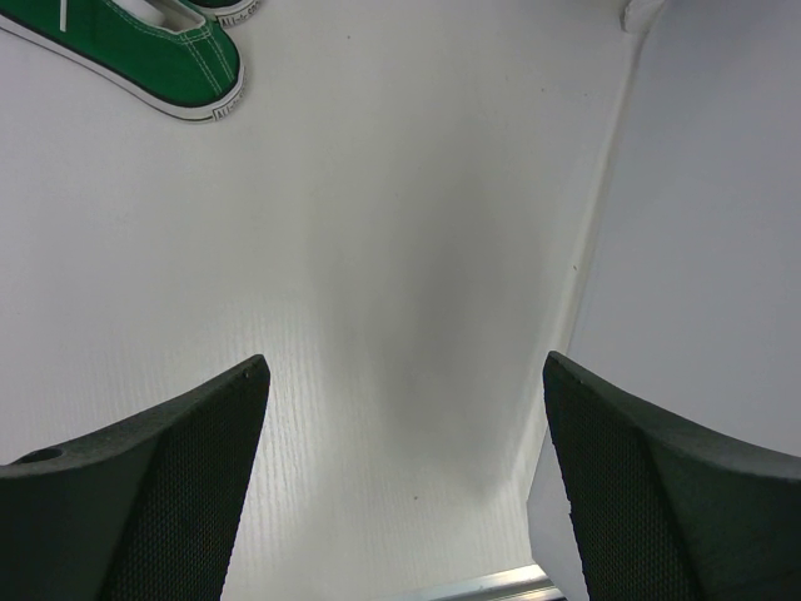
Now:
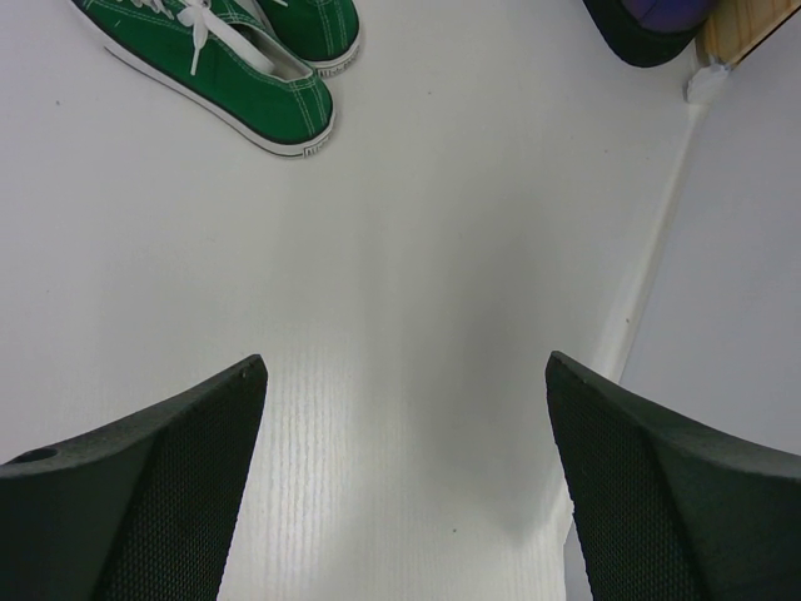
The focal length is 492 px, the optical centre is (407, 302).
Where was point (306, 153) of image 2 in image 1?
[216, 115]
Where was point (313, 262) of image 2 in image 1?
[239, 236]
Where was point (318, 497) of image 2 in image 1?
[272, 484]
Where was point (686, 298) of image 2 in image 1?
[632, 240]
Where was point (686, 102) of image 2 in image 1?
[624, 31]
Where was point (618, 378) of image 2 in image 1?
[572, 329]
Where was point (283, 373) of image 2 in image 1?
[219, 360]
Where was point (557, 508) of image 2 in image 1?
[517, 465]
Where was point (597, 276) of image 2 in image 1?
[542, 224]
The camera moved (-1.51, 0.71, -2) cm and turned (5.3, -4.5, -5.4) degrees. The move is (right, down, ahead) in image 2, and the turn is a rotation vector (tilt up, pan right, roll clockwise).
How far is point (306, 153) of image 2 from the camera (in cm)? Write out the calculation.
Match in image 1: (216, 115)
Lens distortion: small
Corrected for the turn = (216, 115) rotated by (-5.3, 4.5, 5.4) degrees = (279, 155)
Disparity in x = 279 - 306 = -27 px
Pixels from centre = 279 - 407 = -128 px
Depth = (focal length * move right - pixels from centre * move ahead) / disparity = (492 * (-1.51) - (-128) * (-2)) / (-27) = (-742.92 - 256) / (-27) = -998.92 / (-27) = 37.0 cm
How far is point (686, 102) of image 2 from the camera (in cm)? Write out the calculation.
Match in image 1: (624, 31)
Lens distortion: small
Corrected for the turn = (624, 31) rotated by (-5.3, 4.5, 5.4) degrees = (684, 101)
Disparity in x = 684 - 686 = -2 px, too small to triangulate
Estimated depth: about 40.3 cm
